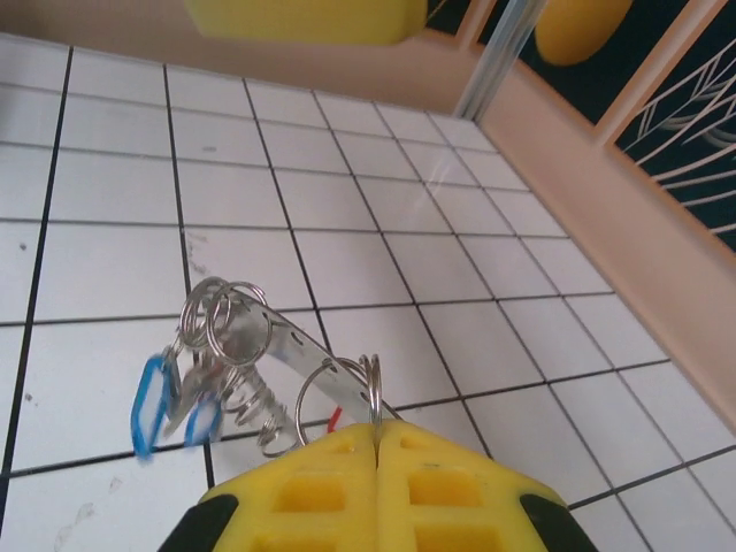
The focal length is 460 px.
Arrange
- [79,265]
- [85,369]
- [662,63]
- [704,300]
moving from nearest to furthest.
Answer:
1. [85,369]
2. [79,265]
3. [704,300]
4. [662,63]

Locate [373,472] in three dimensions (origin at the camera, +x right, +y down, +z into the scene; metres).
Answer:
(0.001, 0.029, 0.070)

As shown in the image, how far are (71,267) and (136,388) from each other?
11.4cm

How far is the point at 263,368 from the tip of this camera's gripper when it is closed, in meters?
0.251

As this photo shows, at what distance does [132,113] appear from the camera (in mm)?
486

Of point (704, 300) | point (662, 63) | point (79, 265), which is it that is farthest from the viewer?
point (662, 63)

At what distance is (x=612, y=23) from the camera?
2.015 ft

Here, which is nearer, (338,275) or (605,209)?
(338,275)

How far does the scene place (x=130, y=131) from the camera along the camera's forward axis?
1.518ft

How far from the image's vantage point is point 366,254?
0.456 metres

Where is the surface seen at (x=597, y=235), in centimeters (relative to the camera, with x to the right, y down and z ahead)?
(32.5, -6.4, 63.9)

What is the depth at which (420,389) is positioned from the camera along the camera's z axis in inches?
14.39

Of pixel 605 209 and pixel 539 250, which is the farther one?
pixel 605 209

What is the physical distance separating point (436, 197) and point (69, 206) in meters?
0.396

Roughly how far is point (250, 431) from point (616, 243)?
544mm

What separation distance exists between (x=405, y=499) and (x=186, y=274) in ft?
1.110

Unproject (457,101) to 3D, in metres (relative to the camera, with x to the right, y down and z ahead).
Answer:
(0.166, -0.332, 0.839)

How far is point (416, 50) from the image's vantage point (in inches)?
28.92

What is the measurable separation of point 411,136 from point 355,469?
2.155 feet

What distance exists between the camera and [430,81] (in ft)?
2.575

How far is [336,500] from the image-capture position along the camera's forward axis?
71mm

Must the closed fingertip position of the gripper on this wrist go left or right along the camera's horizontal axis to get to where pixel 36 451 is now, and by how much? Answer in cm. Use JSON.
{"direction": "left", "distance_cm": 18.4}

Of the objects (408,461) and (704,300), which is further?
(704,300)

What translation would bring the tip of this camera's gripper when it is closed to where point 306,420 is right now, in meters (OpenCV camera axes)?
(-0.044, 0.062, 0.220)

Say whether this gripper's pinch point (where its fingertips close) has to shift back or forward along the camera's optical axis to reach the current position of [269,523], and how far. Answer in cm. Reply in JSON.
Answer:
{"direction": "back", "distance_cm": 3.5}

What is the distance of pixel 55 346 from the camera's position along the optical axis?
0.289m

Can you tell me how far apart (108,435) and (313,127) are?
1.474 feet
